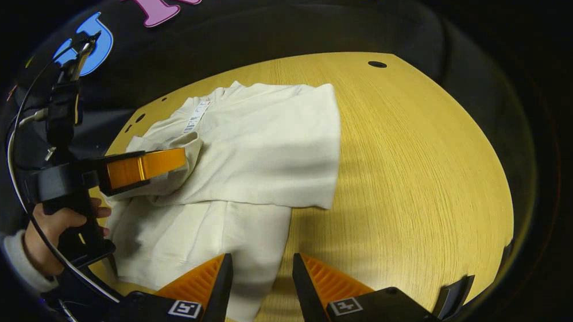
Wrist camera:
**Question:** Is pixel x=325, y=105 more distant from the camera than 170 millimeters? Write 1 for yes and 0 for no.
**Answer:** 1

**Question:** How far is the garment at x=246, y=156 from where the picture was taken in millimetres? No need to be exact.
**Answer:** 243

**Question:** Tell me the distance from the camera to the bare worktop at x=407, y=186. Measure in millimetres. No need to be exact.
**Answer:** 190

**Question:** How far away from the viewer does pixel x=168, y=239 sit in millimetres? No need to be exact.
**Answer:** 186

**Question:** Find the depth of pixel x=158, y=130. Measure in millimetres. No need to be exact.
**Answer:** 398

